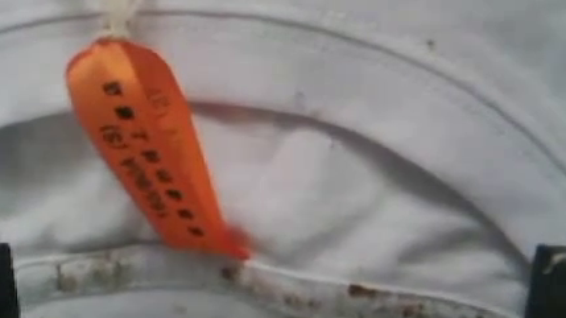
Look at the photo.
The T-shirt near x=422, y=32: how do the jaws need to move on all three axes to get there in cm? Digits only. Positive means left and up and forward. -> (-2.8, +4.3, +2.2)
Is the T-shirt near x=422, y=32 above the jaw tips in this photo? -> yes
